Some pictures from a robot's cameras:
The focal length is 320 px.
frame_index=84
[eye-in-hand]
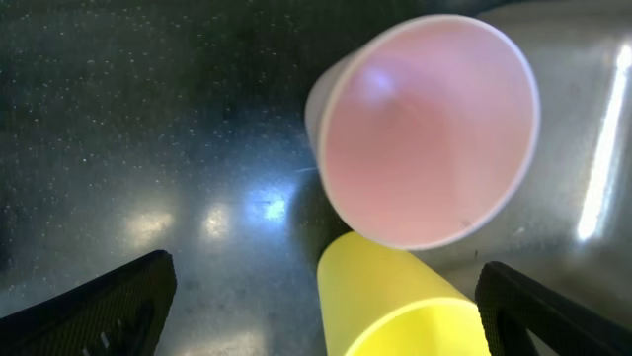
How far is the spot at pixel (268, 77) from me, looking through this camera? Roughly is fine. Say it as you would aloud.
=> Seventeen centimetres
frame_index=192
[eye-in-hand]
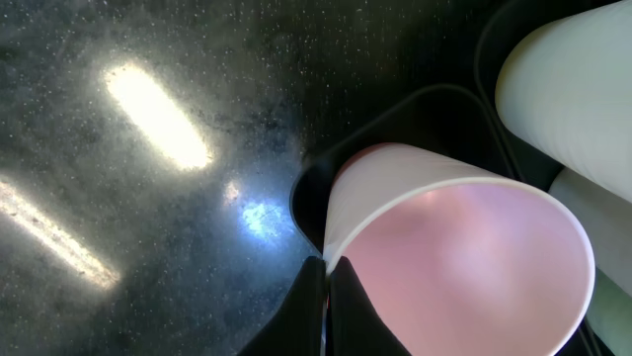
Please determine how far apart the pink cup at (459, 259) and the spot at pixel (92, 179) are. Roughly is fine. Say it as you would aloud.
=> Eighteen centimetres
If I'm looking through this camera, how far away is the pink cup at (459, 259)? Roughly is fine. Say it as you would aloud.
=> Fourteen centimetres
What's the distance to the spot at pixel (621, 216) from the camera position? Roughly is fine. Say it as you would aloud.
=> Fourteen centimetres
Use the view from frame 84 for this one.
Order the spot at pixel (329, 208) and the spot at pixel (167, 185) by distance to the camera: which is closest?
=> The spot at pixel (167, 185)
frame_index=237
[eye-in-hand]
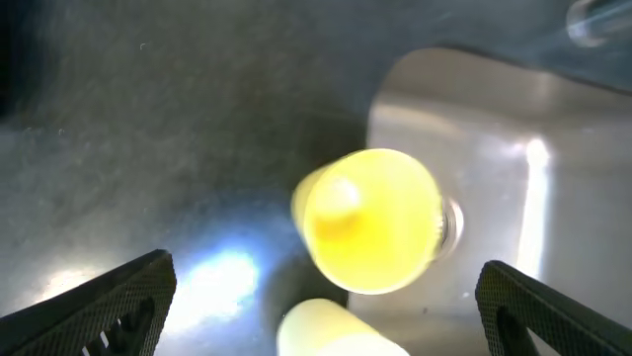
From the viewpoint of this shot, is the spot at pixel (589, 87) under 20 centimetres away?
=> No
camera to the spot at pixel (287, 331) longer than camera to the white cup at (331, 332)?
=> Yes
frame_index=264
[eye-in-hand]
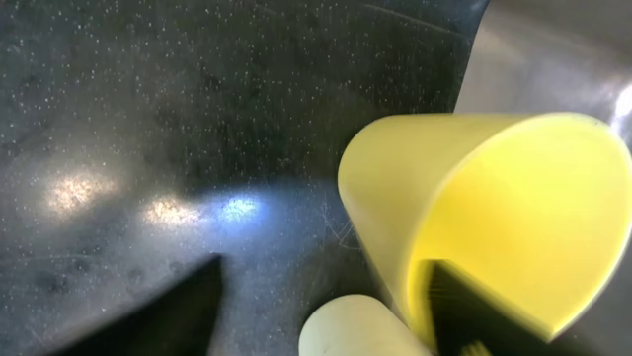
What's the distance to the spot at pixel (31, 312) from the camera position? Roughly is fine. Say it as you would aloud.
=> Thirteen centimetres
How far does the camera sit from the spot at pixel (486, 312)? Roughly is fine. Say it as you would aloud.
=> Seven centimetres
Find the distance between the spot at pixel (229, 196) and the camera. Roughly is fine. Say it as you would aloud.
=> Fifteen centimetres
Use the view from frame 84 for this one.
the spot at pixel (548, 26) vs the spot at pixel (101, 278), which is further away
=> The spot at pixel (548, 26)
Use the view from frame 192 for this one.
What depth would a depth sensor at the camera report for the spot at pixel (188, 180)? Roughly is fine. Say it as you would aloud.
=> Seventeen centimetres
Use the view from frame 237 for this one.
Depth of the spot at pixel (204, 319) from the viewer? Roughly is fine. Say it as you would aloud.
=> Twenty-two centimetres
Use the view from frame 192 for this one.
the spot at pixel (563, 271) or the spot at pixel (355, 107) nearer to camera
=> The spot at pixel (563, 271)
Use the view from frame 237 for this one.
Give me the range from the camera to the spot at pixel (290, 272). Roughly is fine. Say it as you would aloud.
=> Twenty-four centimetres
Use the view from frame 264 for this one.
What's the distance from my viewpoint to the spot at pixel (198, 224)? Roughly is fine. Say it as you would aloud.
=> Fourteen centimetres
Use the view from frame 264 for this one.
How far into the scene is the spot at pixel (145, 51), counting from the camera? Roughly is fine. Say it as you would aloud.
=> Twelve centimetres
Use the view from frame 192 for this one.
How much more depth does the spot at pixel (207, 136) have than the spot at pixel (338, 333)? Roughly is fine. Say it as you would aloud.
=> Ten centimetres
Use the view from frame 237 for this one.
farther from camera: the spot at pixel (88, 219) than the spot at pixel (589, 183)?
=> No
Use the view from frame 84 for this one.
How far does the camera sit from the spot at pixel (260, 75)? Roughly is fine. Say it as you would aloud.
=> Sixteen centimetres
